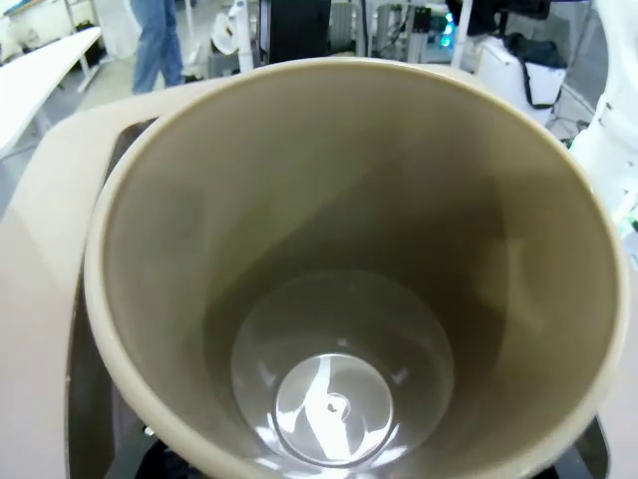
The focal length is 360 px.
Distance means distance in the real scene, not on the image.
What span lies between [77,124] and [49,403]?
364mm

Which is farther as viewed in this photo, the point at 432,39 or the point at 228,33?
the point at 432,39

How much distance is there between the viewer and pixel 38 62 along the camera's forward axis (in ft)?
2.082

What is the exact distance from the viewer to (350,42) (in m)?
1.779

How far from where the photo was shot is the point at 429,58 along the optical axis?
2.204 meters

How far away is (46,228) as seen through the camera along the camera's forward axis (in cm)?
26.8

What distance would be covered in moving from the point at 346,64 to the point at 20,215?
1.221 ft

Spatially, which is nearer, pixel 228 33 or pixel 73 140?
pixel 73 140

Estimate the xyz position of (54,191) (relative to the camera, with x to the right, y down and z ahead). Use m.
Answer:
(-0.272, -0.056, 0.301)

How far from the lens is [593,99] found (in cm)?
201.0

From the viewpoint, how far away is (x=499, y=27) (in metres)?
1.741

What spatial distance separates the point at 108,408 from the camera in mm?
172

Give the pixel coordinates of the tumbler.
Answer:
[339,250]

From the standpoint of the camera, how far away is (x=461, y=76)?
17.42 inches

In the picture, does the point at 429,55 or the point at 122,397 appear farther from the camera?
the point at 429,55

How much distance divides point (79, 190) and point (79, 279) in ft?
0.486

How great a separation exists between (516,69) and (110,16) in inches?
124.28

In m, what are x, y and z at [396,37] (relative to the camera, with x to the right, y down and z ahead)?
(0.449, -1.205, 1.838)
